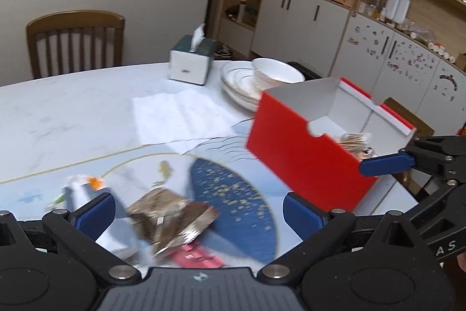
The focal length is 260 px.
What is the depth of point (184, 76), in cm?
59.0
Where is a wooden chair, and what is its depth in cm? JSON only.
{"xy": [77, 43], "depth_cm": 107.0}
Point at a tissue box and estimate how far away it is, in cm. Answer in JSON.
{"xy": [192, 64], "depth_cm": 57.0}
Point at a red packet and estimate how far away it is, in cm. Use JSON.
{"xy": [199, 256], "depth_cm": 24.3}
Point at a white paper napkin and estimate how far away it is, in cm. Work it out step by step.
Position in the image: (178, 116)
Edge pixels: (135, 125), (236, 117)
Apparent size = sqrt((236 - 135)^2 + (125 - 117)^2) = 101 px
Physical size ≈ 19.4 cm
Distance = focal length * physical size / apparent size = 260 * 19.4 / 101 = 49.9 cm
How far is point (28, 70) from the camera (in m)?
1.015
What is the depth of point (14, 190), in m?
0.285
